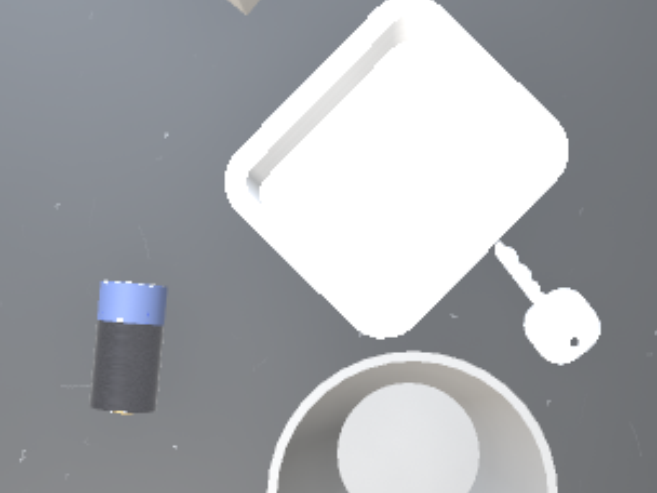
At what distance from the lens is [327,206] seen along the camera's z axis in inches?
17.64

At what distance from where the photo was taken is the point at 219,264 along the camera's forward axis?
45.2 cm

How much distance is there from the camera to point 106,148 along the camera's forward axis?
0.458m

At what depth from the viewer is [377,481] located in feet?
1.442

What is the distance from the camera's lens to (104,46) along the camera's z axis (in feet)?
1.510

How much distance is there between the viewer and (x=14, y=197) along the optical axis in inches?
18.07

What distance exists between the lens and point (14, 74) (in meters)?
0.462

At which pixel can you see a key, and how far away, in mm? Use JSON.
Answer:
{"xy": [552, 314], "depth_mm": 440}

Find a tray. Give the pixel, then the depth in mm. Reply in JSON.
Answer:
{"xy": [396, 165], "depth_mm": 447}

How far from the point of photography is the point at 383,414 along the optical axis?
0.441 meters

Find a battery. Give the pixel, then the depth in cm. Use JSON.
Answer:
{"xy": [128, 347], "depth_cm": 42.7}

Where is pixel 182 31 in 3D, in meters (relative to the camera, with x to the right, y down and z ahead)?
(-0.059, -0.087, 0.459)
